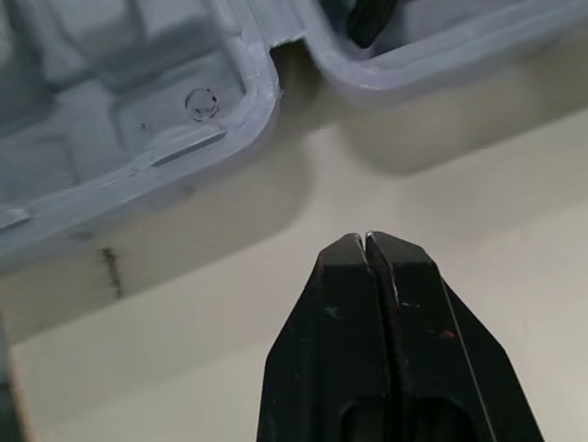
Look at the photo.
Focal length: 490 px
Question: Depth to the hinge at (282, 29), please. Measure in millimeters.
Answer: About 99 mm.

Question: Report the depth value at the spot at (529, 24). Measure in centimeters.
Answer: About 9.7 cm.

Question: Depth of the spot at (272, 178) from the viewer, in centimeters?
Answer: About 11.3 cm.

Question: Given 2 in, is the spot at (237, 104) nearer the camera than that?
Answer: No.

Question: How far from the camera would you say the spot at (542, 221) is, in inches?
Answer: About 4.1 in.

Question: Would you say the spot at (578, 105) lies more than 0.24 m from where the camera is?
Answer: No.

